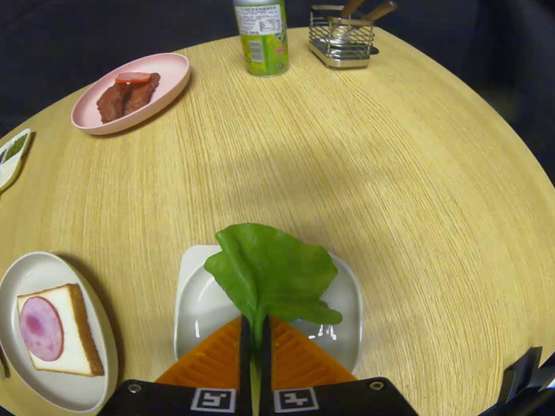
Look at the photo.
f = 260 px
Q: Check whether the distance from the camera to the white tray at (193, 307) is below 400 mm.
A: Yes
Q: How far away from the viewer does pixel (295, 218) sit? Roughly is fine.
A: About 217 mm.
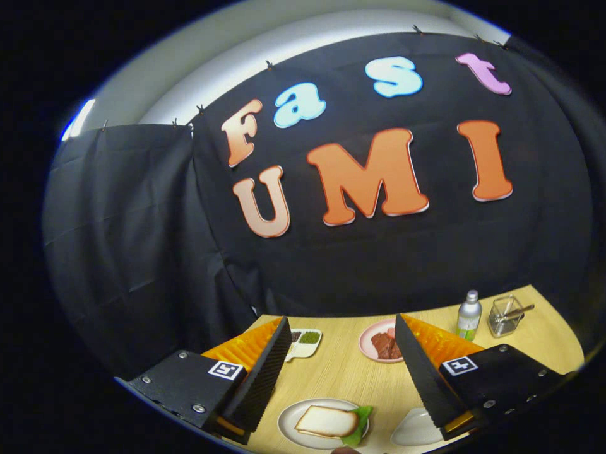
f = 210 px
Q: Check whether the distance from the camera to the bottle at (469, 314) is below 100 mm.
A: No
Q: How far away from the viewer does pixel (459, 267) sit? Roughly is fine.
A: About 524 mm.
